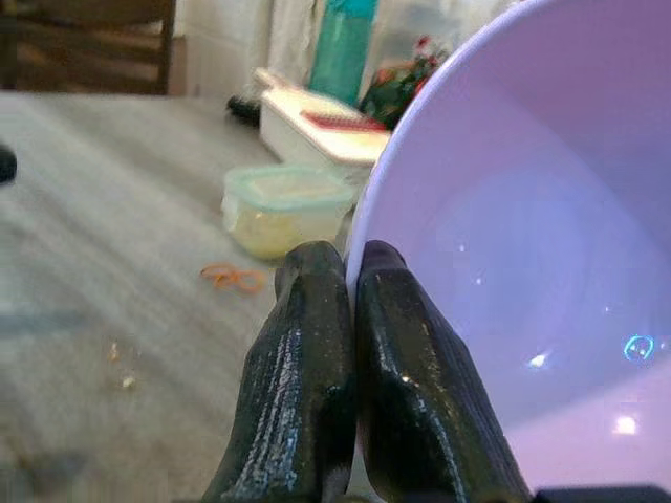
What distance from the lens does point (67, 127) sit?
0.424 metres

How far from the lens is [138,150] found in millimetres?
410

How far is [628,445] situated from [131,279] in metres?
0.240

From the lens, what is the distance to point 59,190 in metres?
0.311

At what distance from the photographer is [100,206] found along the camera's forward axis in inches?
11.89

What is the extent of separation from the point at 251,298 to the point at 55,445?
11.6 cm

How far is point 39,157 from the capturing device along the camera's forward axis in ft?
1.158

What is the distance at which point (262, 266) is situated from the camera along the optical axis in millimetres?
279

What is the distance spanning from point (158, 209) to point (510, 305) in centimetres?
26.9

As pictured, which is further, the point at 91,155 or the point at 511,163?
the point at 91,155

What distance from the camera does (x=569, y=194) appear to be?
125 millimetres

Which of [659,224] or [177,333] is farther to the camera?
[177,333]

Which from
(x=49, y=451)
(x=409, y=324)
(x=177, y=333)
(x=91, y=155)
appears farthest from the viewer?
(x=91, y=155)

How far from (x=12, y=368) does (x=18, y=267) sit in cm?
7.6

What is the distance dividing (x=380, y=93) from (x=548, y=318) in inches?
19.49

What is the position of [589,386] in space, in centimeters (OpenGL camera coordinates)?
(8.2, -4.6, -13.5)

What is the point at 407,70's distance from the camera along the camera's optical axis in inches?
22.02

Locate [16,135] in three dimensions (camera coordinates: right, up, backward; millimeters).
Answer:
(-289, 99, -382)

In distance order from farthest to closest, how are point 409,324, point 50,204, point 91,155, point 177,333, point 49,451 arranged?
point 91,155, point 50,204, point 177,333, point 49,451, point 409,324

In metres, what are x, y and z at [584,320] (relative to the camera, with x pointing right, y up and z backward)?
(0.080, -0.024, -0.135)

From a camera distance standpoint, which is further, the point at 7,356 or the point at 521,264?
the point at 7,356

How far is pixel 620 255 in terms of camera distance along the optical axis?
0.132 meters

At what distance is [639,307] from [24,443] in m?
0.217
